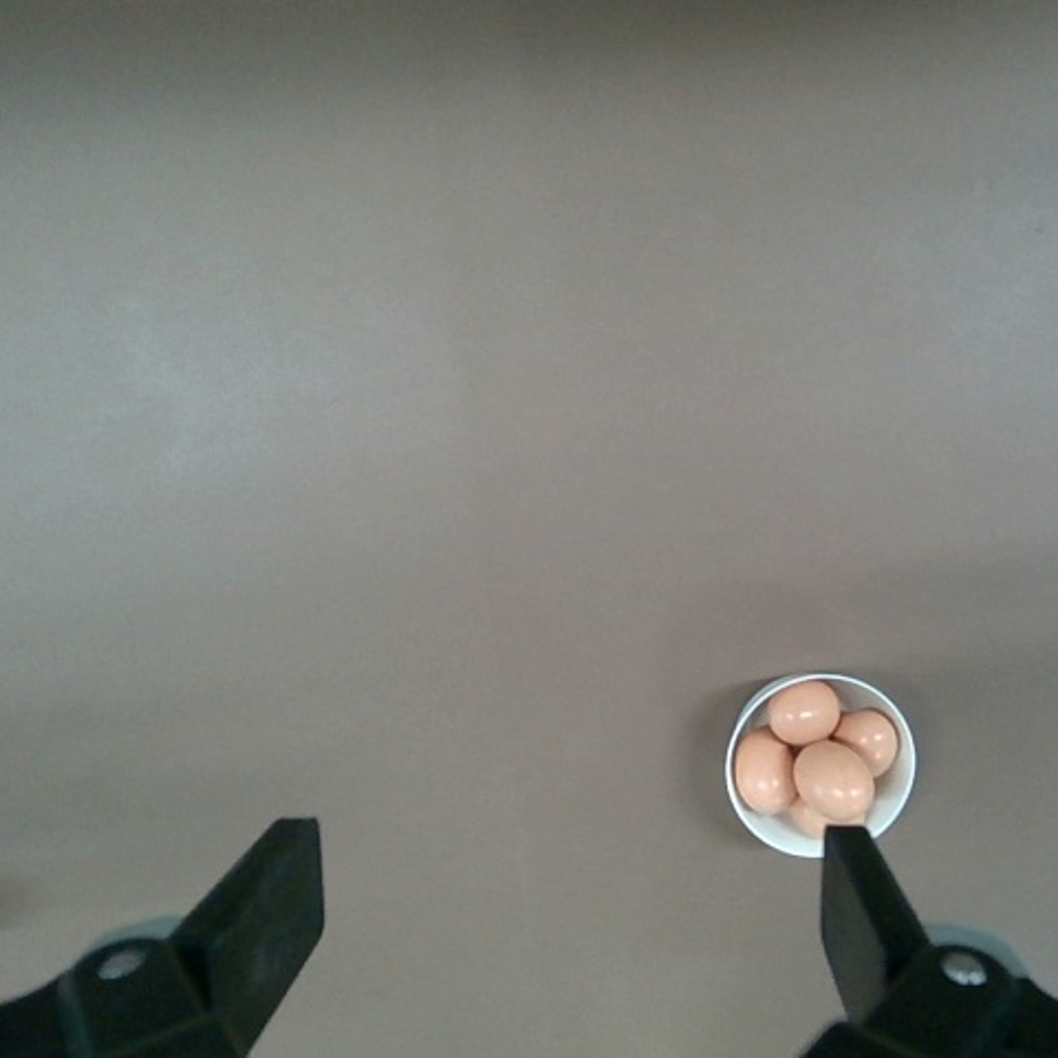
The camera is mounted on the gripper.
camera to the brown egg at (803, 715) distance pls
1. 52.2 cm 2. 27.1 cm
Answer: 1.
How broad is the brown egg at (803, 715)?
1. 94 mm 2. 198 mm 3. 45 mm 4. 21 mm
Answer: 3.
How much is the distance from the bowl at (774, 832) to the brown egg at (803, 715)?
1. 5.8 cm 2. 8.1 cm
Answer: 2.
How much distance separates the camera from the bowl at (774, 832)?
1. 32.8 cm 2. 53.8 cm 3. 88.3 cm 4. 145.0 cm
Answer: 2.
